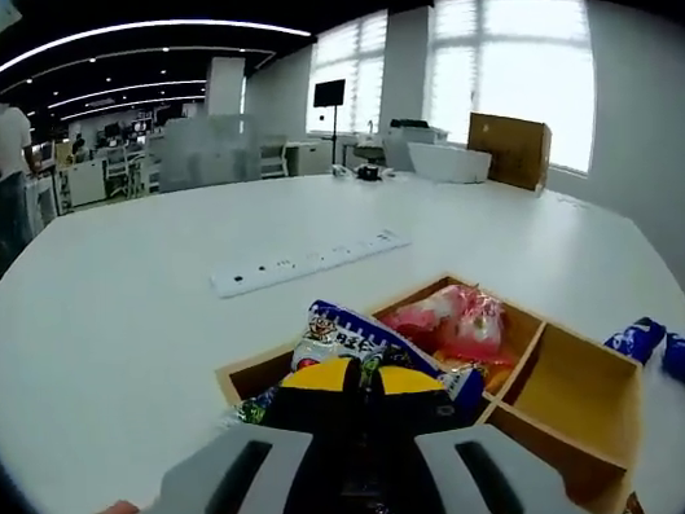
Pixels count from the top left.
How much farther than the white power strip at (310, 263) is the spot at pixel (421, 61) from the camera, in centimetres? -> About 194.1 centimetres.
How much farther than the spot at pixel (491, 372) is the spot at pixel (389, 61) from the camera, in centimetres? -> About 246.6 centimetres.
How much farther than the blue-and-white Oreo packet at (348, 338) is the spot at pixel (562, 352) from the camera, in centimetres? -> About 2.5 centimetres.
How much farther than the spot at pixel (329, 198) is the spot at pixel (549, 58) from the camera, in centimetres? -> About 65.8 centimetres.
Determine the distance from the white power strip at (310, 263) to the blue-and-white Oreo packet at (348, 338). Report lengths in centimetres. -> About 22.0 centimetres.
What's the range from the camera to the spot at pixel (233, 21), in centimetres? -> About 244.2 centimetres.
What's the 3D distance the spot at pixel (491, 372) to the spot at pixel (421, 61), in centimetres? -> About 313.3 centimetres.
